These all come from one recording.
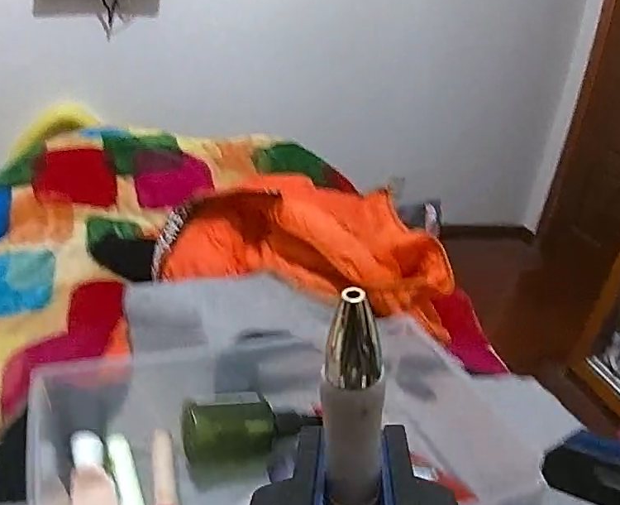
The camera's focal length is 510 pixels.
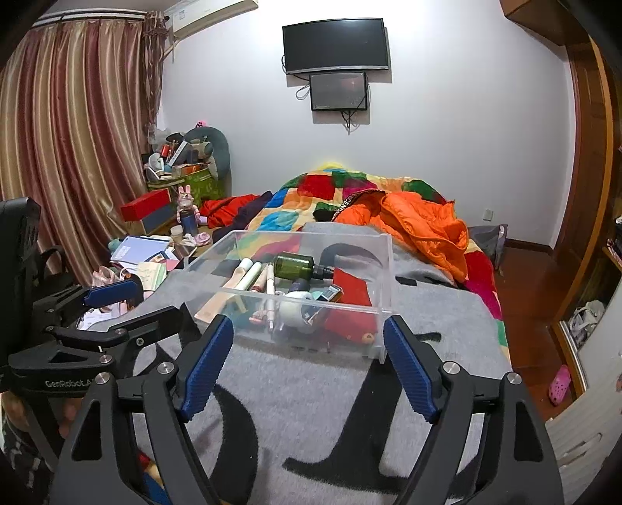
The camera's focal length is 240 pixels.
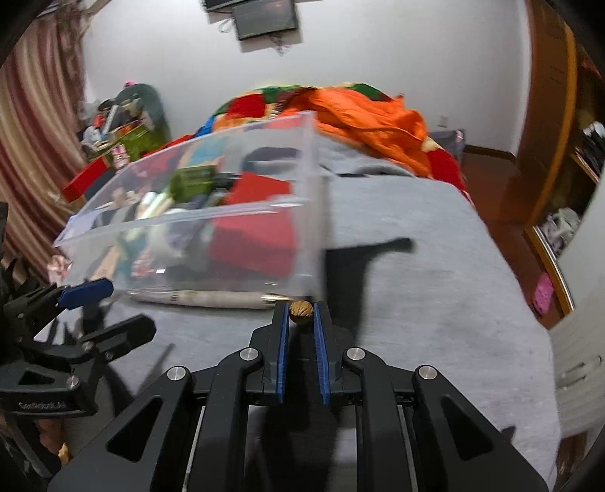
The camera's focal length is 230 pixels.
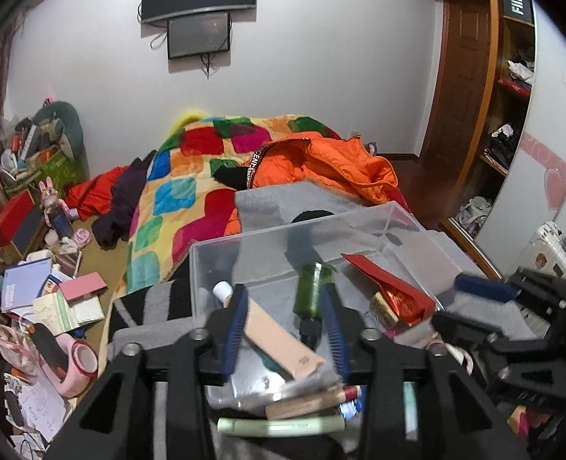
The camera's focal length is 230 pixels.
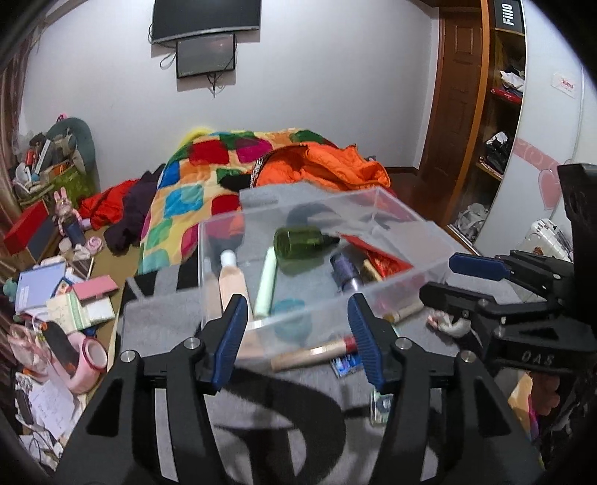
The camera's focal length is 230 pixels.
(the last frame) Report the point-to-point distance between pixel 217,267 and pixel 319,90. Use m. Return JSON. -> {"value_m": 1.77}
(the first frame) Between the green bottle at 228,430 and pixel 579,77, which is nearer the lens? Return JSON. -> {"value": "green bottle at 228,430"}
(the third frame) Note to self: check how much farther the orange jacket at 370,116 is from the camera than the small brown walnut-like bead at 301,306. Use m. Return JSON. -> {"value_m": 0.28}
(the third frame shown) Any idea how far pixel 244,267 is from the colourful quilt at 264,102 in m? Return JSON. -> {"value_m": 0.81}
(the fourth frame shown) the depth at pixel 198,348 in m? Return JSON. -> {"value_m": 0.07}
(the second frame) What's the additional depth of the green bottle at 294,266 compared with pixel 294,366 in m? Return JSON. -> {"value_m": 0.11}
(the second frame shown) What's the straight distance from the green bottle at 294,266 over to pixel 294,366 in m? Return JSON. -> {"value_m": 0.15}
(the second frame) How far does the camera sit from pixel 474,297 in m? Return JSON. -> {"value_m": 0.31}
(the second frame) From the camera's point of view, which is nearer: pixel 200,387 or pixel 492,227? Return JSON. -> {"value": "pixel 200,387"}
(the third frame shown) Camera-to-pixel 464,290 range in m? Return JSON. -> {"value_m": 0.13}
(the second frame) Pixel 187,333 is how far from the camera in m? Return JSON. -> {"value_m": 0.28}
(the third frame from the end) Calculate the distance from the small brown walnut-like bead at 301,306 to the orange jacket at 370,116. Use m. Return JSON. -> {"value_m": 0.43}
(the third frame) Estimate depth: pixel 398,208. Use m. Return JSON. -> {"value_m": 0.19}
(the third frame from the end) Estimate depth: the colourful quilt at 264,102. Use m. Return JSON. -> {"value_m": 0.73}
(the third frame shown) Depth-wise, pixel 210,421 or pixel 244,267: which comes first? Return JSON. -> {"value": "pixel 210,421"}
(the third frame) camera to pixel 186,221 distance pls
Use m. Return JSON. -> {"value_m": 0.11}
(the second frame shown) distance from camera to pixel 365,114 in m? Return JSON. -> {"value_m": 1.46}
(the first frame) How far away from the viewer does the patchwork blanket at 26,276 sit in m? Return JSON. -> {"value_m": 0.63}
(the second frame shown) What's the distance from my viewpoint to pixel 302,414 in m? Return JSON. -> {"value_m": 0.18}
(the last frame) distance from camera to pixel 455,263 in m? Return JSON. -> {"value_m": 0.17}
